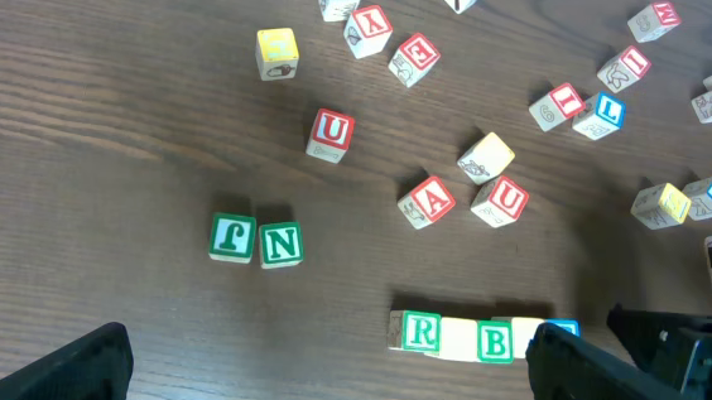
Splitting the picture with one vertical line so the red-lettered cube at (501,201) and the skewed yellow cube at (277,48) land on different sides, which side gets the red-lettered cube at (501,201): left or right? -> Right
A crop window is centered on the red-lettered cube at (501,201). To re-center it on the skewed yellow cube at (277,48), which way should it slide, left or right? -> Left
After rotating the image 180 degrees, would the skewed yellow cube at (277,48) be shown higher than the red-lettered cube at (501,201)? -> No
